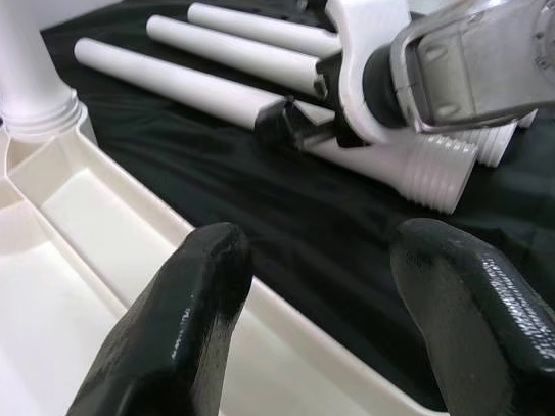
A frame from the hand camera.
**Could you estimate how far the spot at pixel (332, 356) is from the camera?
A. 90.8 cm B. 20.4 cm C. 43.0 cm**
B.

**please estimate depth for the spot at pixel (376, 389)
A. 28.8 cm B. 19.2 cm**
B.

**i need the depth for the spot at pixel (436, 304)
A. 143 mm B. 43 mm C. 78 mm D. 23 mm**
C.

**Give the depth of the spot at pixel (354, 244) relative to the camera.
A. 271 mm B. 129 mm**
A.

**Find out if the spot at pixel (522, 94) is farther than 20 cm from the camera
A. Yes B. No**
B.

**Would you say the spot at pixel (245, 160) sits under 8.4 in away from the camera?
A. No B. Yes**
A.

